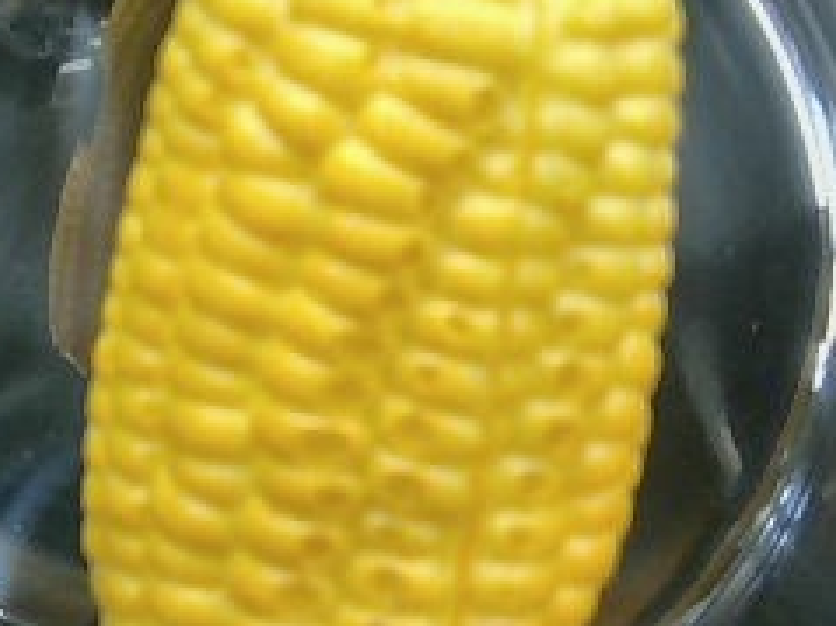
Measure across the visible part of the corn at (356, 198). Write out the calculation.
Real span ≈ 4.2 cm
Opposite edges: (135, 162), (673, 251)
Span in pixels = sqrt((673 - 135)^2 + (251 - 162)^2) = 545 px
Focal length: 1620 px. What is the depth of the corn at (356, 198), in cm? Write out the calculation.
Distance = focal length * real span / span in pixels = 1620 * 4.2 / 545 = 12.5 cm
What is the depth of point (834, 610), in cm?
23.4
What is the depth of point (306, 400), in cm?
11.5
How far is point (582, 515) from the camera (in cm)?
12.1
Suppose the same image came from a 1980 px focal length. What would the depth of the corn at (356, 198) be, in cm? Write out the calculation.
Distance = focal length * real span / span in pixels = 1980 * 4.2 / 545 = 15.3 cm
